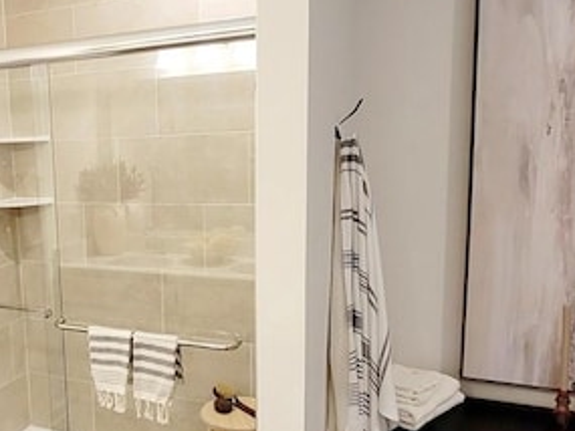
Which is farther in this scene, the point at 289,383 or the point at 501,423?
the point at 501,423

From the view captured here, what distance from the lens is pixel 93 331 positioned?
5.89 feet

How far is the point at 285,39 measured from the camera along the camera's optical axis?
1.20m

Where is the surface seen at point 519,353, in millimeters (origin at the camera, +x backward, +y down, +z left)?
(-2015, 476, -776)

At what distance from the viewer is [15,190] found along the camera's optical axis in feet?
6.97

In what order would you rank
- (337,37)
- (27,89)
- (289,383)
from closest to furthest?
(289,383)
(337,37)
(27,89)

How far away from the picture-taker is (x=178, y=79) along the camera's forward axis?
6.61 ft

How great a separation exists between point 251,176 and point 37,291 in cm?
97

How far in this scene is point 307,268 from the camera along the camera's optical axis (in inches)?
49.9

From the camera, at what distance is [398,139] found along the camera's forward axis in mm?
2093

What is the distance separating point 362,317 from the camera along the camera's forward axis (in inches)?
63.1

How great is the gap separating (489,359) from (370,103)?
39.5 inches

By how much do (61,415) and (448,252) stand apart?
1.65m

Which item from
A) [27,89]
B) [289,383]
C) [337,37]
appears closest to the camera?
[289,383]

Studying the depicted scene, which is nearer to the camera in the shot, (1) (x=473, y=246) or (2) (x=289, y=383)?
(2) (x=289, y=383)

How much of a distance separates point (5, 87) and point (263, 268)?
1357mm

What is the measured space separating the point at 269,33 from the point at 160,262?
1.22 meters

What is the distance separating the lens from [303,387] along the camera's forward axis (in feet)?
4.24

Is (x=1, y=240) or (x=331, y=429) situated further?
(x=1, y=240)

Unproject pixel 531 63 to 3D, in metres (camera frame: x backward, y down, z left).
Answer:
(-1.91, -0.49, -0.76)

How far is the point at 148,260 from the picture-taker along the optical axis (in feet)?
7.13

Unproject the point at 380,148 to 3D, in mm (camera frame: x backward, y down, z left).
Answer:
(-2111, -247, -326)

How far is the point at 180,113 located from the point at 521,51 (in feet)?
3.82
